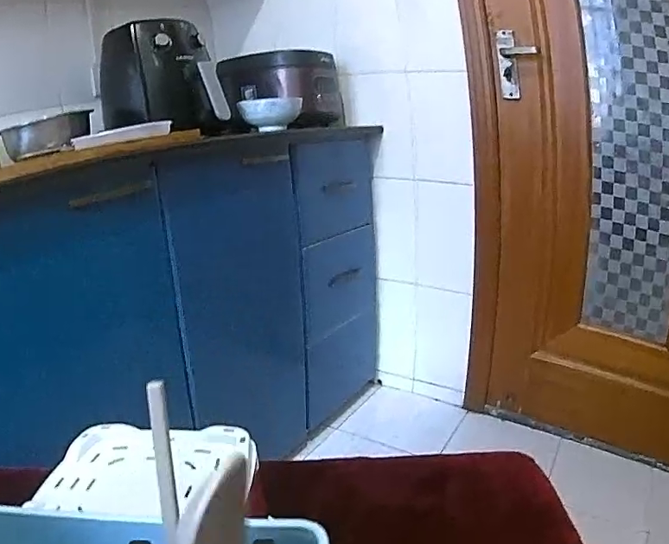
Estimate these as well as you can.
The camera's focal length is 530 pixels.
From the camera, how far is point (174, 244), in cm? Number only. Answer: 86.6
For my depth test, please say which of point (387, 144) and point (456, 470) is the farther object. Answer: point (387, 144)
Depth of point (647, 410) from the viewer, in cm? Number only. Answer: 122.9
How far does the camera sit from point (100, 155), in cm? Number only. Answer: 69.9
